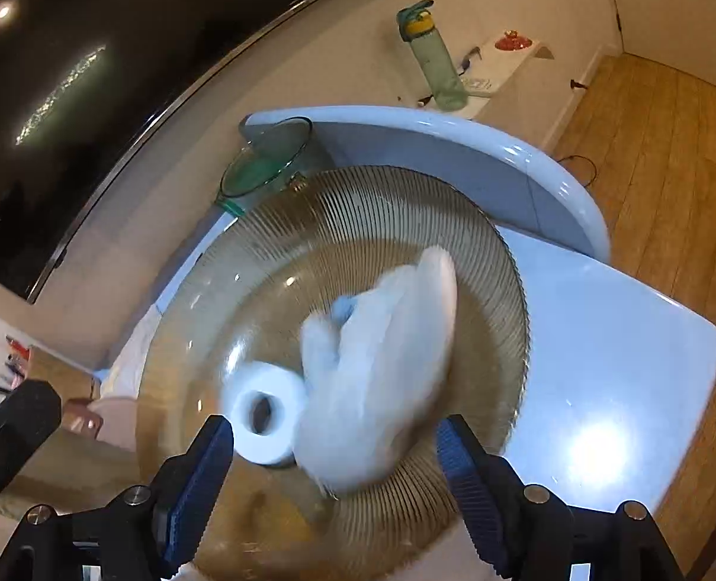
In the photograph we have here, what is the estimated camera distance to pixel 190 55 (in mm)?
319

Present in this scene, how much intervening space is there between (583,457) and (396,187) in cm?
21.2

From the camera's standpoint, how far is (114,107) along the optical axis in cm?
28.9

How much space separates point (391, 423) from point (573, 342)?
0.405 feet

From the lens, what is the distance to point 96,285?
0.431 metres

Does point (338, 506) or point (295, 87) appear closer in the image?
point (338, 506)

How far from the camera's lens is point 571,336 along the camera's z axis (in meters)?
0.198

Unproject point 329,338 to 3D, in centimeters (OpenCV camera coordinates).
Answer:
(-1.7, 2.9, 22.4)

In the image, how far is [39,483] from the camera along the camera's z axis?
15.0 cm

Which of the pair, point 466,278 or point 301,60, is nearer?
point 466,278

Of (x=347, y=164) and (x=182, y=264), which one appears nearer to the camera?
(x=347, y=164)

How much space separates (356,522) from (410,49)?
80.4 centimetres

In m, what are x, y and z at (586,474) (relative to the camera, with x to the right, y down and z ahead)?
(0.128, 0.096, 0.151)

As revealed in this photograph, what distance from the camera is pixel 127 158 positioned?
322 mm

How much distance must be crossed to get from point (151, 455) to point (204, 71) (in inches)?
15.69

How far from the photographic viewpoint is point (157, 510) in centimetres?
6.1

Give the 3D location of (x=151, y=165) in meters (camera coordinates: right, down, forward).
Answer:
(-0.283, -0.182, 0.430)

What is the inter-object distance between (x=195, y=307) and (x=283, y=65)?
0.429 meters

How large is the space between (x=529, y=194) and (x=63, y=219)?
1.435 ft

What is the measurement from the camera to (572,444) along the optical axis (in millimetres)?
164

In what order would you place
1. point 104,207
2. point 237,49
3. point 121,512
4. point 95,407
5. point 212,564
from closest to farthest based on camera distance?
1. point 121,512
2. point 212,564
3. point 95,407
4. point 237,49
5. point 104,207

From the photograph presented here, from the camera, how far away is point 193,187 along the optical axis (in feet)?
1.600

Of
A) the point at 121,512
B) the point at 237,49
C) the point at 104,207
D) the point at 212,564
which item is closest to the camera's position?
the point at 121,512
